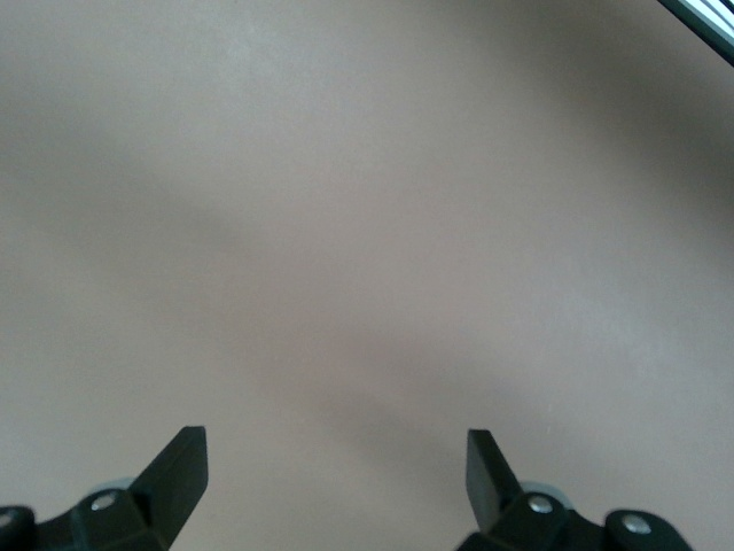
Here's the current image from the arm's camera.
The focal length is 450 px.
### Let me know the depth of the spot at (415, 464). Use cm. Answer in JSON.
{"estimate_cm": 44.8}

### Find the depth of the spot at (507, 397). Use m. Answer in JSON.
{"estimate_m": 0.437}

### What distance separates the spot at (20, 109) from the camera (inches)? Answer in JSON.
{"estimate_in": 15.8}

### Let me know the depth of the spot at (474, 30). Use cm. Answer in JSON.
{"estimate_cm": 38.7}

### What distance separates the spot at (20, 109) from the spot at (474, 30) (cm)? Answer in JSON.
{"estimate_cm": 41.6}

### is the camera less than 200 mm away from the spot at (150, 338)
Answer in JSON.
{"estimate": false}

